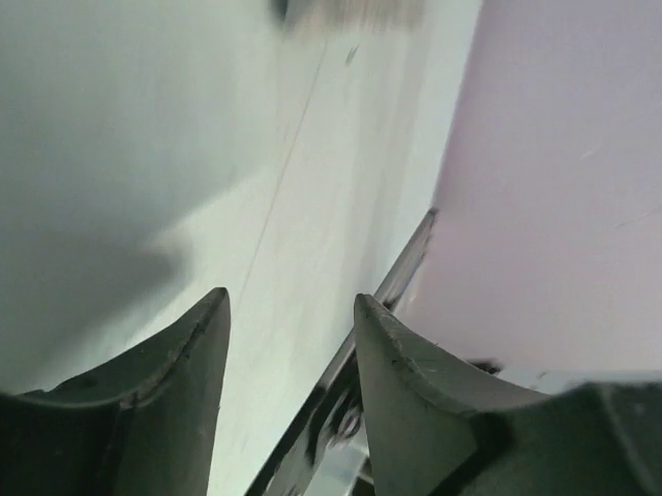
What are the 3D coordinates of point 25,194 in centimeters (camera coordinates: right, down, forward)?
(-6.0, -1.1, 8.3)

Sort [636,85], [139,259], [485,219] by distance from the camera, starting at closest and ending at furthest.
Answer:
[139,259], [636,85], [485,219]

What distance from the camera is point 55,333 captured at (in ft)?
0.328

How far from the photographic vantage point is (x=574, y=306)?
2.162 ft

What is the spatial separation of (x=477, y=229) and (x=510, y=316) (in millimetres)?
155

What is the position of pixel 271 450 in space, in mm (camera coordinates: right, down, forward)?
(-42, 140, 304)

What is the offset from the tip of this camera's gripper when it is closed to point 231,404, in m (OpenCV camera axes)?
(-0.036, 0.058, 0.063)

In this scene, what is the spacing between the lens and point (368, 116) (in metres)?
0.264

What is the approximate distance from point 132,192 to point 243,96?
5.2 centimetres

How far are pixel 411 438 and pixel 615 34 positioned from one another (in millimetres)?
569

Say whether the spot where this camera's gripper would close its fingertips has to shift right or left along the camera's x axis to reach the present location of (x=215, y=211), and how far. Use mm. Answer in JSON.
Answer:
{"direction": "left", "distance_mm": 26}

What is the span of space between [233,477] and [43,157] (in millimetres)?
222

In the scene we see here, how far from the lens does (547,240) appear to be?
0.633 meters

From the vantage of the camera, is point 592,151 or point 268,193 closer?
point 268,193

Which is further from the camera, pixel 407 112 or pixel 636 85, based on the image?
pixel 636 85

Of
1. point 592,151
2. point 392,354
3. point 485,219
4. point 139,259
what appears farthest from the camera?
point 485,219

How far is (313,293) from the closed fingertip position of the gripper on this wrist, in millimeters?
127

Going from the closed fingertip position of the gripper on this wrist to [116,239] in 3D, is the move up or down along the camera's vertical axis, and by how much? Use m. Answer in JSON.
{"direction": "up", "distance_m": 0.021}

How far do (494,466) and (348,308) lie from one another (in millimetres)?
323

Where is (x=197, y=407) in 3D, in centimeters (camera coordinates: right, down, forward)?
(-3.0, 3.5, 9.6)

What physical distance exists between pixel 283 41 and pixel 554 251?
0.587 m

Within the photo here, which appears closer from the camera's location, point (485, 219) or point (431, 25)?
point (431, 25)

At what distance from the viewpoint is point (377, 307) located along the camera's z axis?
0.126 metres

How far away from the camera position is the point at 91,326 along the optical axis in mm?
111

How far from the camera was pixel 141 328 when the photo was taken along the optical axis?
0.130 metres

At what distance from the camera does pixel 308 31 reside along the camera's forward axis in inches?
6.54

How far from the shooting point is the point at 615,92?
1.706ft
